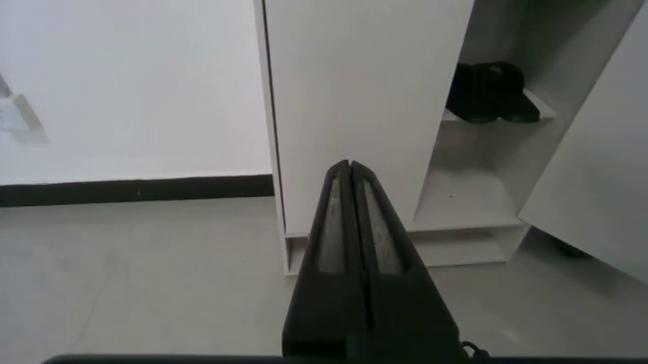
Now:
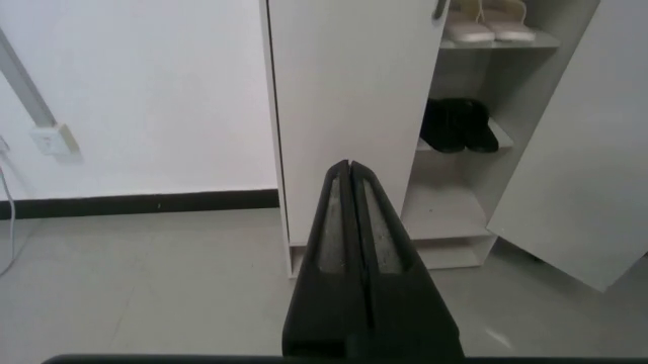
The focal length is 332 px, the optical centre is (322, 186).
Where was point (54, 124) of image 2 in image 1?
[8, 94]
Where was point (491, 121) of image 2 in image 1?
[526, 90]
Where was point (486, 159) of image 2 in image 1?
[519, 135]
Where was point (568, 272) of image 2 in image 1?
[622, 269]
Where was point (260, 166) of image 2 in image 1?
[253, 147]
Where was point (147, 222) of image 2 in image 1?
[124, 212]
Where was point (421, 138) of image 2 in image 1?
[444, 107]
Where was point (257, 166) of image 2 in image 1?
[249, 147]
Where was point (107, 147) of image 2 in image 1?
[73, 123]
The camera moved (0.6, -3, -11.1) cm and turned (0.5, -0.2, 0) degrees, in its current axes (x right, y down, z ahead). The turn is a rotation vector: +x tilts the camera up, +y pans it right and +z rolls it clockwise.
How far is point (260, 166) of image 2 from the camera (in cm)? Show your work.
Match in image 1: (253, 147)
Lens distortion: small
Without the rotation = (253, 147) rotated by (-0.5, 0.2, 0) degrees = (254, 150)
Disparity in y = 150 − 166 = -16 px
Pixels from centre = 150 − 186 = -36 px
Depth = (focal length × move down − pixels from centre × move ahead) / disparity = (332 × (-3) − (-36) × (-11.1)) / (-16) = (-996 − 399.6) / (-16) = -1395.6 / (-16) = 87.2 cm
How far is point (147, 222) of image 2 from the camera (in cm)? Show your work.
Match in image 1: (124, 212)
Lens distortion: small
Without the rotation = (124, 212) rotated by (-0.5, 0.2, 0) degrees = (125, 215)
Disparity in x = 125 − 147 = -22 px
Pixels from centre = 125 − 322 = -197 px
Depth = (focal length × move right − pixels from centre × move ahead) / disparity = (332 × 0.6 − (-197) × (-11.1)) / (-22) = (199.2 − 2186.7) / (-22) = -1987.5 / (-22) = 90.3 cm
